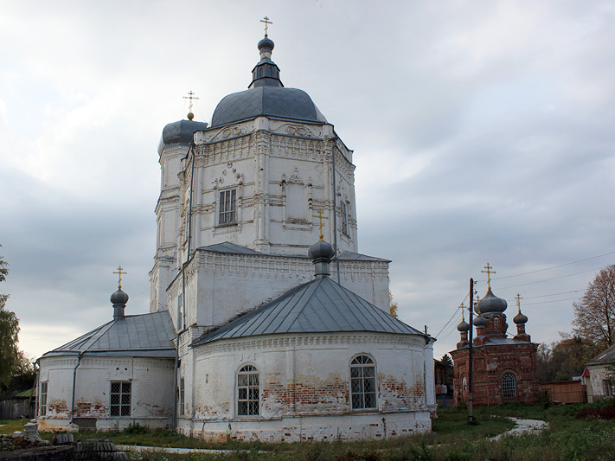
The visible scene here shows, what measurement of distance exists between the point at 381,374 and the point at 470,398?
833 centimetres

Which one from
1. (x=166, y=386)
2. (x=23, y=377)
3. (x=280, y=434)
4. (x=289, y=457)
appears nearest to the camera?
(x=289, y=457)

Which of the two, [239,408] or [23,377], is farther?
[23,377]

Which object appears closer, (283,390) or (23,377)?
(283,390)

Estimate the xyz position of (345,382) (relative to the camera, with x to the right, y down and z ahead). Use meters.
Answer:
(1.00, 4.00, 14.92)

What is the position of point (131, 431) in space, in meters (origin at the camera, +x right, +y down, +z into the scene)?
(-6.05, 6.87, 19.28)

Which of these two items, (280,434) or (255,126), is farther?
(255,126)

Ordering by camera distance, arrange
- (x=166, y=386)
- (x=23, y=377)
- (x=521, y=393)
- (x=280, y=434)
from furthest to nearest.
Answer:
(x=23, y=377) > (x=521, y=393) > (x=166, y=386) > (x=280, y=434)

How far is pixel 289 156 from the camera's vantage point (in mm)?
21739

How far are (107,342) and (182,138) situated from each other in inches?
593

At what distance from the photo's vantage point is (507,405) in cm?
3168

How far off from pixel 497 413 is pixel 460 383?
10.8m

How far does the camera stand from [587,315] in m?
32.2

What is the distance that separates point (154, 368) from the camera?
2090 centimetres

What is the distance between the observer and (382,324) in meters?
16.0

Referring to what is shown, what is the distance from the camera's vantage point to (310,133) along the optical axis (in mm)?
22321

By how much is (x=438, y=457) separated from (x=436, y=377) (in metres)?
43.5

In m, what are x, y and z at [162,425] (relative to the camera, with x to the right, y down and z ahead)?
(-5.27, 7.06, 20.44)

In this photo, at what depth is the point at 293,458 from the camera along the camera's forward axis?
421 inches

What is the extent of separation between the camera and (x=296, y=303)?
55.1 ft

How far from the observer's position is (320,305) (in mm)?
16389

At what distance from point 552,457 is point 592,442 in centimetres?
177

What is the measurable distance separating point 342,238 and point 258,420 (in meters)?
8.96
